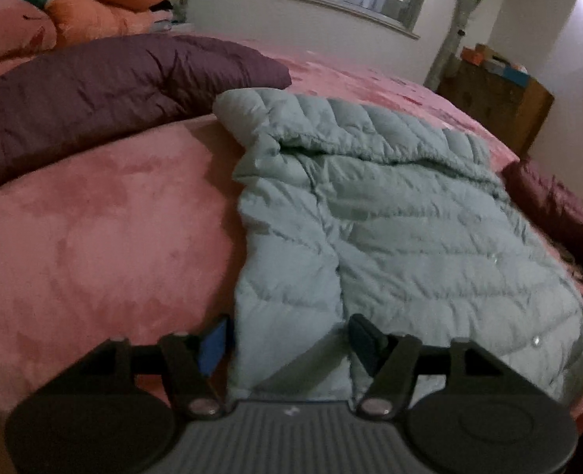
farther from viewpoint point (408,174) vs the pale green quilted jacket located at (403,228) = point (408,174)
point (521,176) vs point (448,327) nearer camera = point (448,327)
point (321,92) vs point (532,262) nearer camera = point (532,262)
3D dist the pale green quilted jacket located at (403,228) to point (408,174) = 3.6 inches
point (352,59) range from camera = 85.8 inches
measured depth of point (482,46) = 64.4 inches
